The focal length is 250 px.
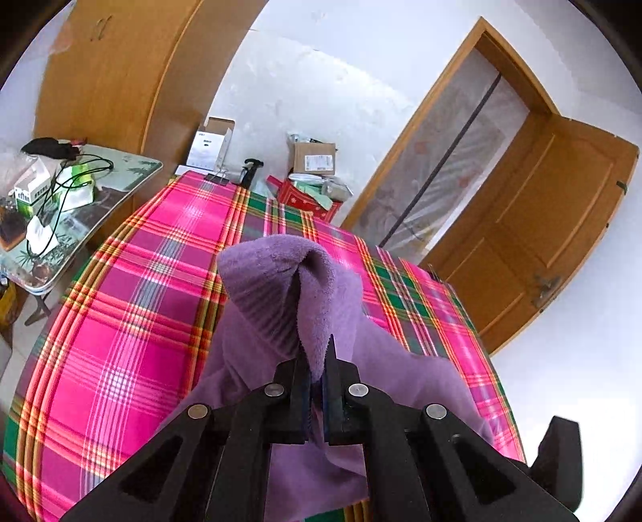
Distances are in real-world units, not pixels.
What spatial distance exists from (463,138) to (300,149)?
1.15 metres

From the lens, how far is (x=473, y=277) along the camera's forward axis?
133.3cm

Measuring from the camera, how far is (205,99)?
0.85 metres

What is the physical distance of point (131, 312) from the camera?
0.19 m

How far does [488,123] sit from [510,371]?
1.62 m

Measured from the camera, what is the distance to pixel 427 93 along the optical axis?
3.066ft

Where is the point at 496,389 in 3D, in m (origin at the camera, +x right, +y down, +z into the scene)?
(0.385, 0.245, 0.401)

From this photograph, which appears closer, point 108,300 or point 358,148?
point 108,300

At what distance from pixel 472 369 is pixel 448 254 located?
4.703 feet

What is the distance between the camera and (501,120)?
1.16 meters

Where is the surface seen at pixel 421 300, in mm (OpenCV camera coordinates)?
(218, 50, 504)

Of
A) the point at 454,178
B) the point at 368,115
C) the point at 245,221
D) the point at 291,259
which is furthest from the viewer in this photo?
the point at 454,178

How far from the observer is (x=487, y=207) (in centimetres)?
138.5

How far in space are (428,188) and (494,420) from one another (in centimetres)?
158.7

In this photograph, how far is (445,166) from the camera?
144.5cm

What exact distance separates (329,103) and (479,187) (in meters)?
1.28

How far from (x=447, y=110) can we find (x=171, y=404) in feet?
5.97

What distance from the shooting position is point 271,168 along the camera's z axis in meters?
1.21

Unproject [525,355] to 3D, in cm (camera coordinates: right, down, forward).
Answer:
(113.9, 43.5, 97.5)

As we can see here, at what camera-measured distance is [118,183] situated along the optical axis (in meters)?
0.47

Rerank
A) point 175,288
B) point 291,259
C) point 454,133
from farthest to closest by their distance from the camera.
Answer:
1. point 454,133
2. point 175,288
3. point 291,259

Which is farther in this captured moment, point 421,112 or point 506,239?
point 506,239

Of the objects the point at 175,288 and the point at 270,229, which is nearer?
the point at 175,288
